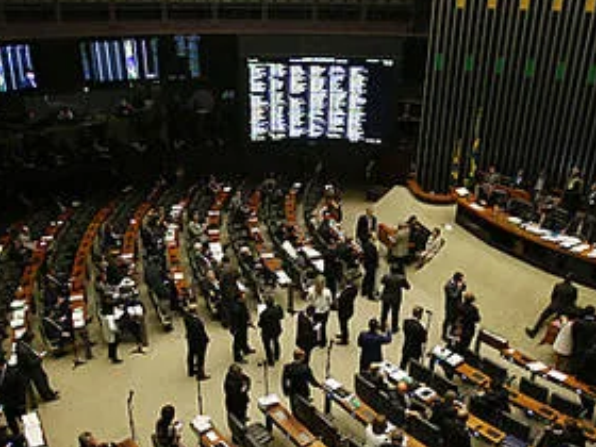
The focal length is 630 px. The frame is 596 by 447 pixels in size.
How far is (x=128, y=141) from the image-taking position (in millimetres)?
22691

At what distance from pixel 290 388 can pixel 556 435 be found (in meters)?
3.76

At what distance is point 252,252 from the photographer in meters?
14.6

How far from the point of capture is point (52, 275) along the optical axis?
1376 centimetres

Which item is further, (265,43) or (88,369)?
(265,43)

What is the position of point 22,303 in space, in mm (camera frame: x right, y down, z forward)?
(-5322, 1566, 12132)

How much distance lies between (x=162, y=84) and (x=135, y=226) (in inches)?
351

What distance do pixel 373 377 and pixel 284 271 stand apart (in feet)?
15.5

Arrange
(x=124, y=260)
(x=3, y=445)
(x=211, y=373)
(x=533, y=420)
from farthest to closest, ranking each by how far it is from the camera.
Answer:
(x=124, y=260) → (x=211, y=373) → (x=533, y=420) → (x=3, y=445)

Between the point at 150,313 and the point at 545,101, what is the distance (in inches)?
453

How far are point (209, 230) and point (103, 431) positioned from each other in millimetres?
6914

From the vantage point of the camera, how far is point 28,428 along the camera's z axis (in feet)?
28.3

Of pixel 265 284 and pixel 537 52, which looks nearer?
pixel 265 284

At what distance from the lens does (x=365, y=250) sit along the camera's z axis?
13.6 m

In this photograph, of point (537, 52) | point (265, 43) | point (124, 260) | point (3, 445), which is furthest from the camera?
point (265, 43)

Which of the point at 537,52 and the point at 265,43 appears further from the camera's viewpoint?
the point at 265,43

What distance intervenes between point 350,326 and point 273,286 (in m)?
2.02

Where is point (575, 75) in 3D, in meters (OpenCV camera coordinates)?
(6.98, -3.65, 16.52)

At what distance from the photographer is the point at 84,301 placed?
12.3m

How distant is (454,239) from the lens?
16.4m

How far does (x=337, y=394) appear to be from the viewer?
31.0 ft

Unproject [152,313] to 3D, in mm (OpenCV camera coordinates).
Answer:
(-3116, 1958, 13392)

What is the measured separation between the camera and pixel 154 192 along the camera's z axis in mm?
19309
